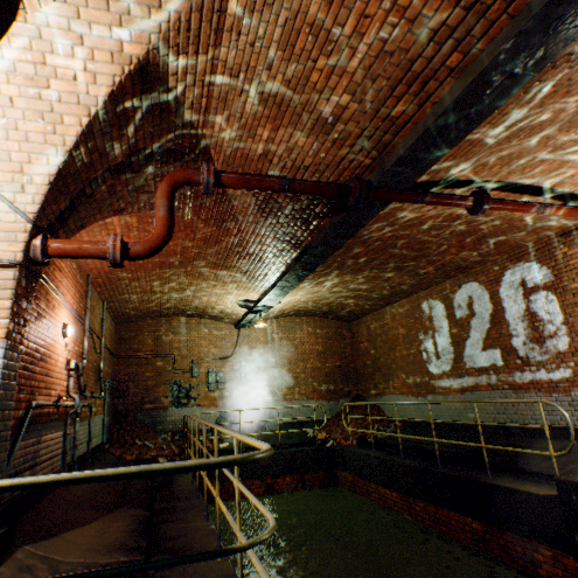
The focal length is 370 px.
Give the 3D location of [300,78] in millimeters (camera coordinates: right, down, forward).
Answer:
(104, -2151, 3916)

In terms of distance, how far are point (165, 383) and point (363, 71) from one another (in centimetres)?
1193

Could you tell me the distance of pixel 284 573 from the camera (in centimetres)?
1050

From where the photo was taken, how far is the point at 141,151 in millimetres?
4352

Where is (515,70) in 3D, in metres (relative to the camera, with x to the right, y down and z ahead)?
(2.02, -1.96, 3.58)

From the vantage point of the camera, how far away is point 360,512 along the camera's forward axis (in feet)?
34.4

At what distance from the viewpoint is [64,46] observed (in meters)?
3.04

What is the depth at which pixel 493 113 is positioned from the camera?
4.41 m

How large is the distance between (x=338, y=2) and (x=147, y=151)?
2.53m

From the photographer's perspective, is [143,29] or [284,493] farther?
[284,493]

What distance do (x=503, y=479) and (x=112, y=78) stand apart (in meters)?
8.06

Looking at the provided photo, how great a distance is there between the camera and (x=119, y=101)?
3496 mm

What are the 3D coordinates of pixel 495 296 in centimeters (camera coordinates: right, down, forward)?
(487, 18, 926)

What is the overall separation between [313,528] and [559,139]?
11233 millimetres

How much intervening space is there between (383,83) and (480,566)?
25.7 feet

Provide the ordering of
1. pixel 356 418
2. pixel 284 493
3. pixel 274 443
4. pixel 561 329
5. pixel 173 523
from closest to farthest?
1. pixel 173 523
2. pixel 561 329
3. pixel 284 493
4. pixel 274 443
5. pixel 356 418

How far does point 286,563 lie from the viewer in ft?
34.8

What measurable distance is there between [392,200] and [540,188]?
316 centimetres

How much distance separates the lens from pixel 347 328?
52.4ft

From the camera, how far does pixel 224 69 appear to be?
12.3 feet

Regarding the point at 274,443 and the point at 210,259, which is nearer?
the point at 210,259

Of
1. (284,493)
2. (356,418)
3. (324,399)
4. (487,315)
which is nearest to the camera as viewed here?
(487,315)
